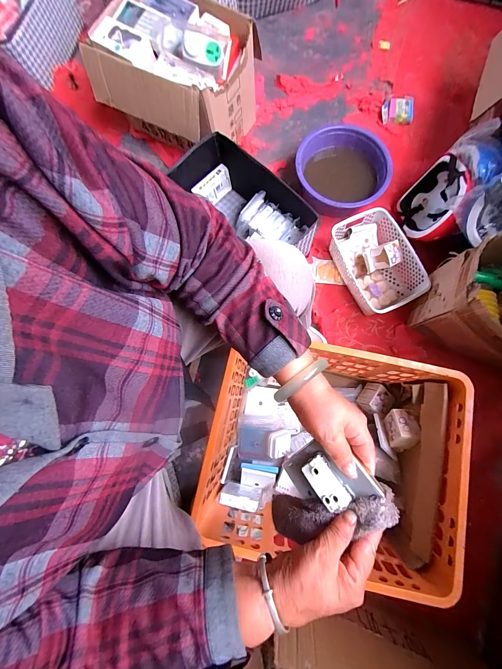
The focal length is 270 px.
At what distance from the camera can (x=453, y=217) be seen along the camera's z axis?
708 millimetres

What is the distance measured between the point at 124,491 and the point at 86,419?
0.11 meters

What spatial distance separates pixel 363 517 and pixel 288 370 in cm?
16.6

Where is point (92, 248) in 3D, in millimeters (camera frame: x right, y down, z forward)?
(-108, -59, 194)

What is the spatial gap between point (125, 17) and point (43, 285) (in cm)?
113.8

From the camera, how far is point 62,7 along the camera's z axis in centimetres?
109.0

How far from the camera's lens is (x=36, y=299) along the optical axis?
0.576ft

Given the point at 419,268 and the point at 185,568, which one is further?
the point at 419,268

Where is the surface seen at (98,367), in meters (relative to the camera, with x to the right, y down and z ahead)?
(-0.124, 0.028, 0.230)

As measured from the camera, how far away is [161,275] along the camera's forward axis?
0.891ft

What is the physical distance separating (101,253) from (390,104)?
4.139ft

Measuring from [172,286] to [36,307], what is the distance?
0.465 ft

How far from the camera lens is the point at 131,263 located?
23.2 centimetres

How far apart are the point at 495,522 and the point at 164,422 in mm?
912

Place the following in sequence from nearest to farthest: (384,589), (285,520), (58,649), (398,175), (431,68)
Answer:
(58,649), (285,520), (384,589), (398,175), (431,68)

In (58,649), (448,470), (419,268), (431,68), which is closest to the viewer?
(58,649)

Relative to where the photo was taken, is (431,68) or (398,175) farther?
(431,68)

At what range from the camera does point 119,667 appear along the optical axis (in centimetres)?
22.8

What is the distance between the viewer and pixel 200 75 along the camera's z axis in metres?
0.77

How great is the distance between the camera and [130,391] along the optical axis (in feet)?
0.85

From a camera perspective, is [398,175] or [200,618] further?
[398,175]

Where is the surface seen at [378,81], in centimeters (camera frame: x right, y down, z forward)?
(49.5, -97.3, 103.8)

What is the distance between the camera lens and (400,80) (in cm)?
103.2
